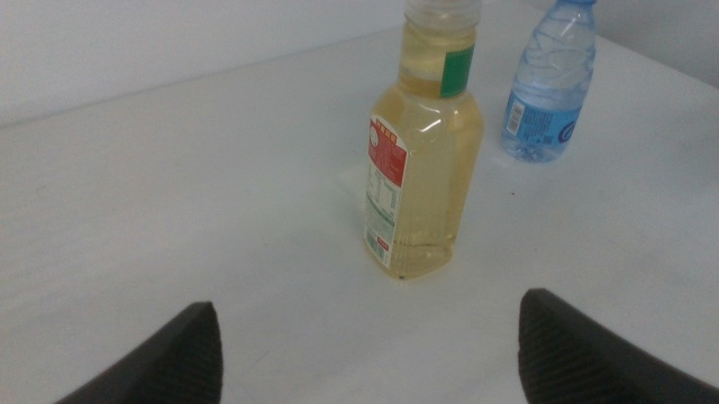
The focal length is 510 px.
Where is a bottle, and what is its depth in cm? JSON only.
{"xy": [425, 119], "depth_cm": 29.4}
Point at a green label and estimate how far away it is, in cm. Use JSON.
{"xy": [457, 60], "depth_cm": 27.2}
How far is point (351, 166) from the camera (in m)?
0.49
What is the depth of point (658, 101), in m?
0.60
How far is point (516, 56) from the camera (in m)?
0.70
